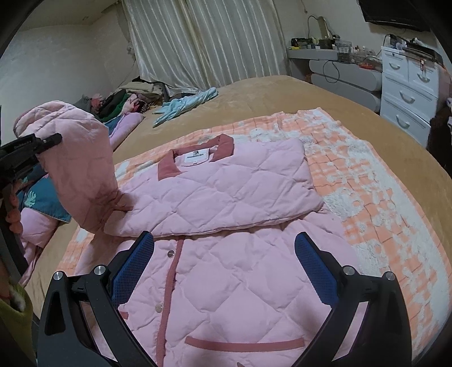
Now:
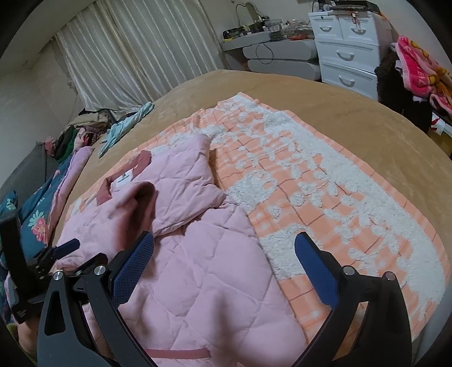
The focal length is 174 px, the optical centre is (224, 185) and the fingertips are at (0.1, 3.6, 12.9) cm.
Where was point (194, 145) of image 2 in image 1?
[296, 147]
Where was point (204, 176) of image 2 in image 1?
[309, 181]
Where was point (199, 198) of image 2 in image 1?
[307, 200]
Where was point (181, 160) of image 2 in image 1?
[287, 159]
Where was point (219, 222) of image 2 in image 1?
[322, 225]
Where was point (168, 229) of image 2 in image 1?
[272, 222]
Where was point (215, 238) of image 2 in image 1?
[318, 239]
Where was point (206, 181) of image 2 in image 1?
[310, 186]
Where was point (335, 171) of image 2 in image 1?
[401, 206]
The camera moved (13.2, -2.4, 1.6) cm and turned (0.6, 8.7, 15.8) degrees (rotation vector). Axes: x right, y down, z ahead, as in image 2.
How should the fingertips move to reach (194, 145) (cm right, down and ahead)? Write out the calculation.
Match in image 1: (296, 147)
Lens distortion: too large to triangulate
Depth by eye ~ 33.8 cm
Right of the camera ~ -6.1 cm
Down from the camera ~ -8.1 cm
Offset = (right, down, depth) - fingertips = (-6.1, -8.1, 33.8) - (0.1, 3.6, 12.9) = (-6.2, -11.7, 20.9) cm
Between the fingers? no
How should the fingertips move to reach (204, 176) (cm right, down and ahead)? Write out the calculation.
Match in image 1: (309, 181)
Lens distortion: too large to triangulate
Depth by eye ~ 28.3 cm
Right of the camera ~ -3.4 cm
Down from the camera ~ -1.4 cm
Offset = (right, down, depth) - fingertips = (-3.4, -1.4, 28.3) - (0.1, 3.6, 12.9) = (-3.5, -5.0, 15.4) cm
Between the fingers? no
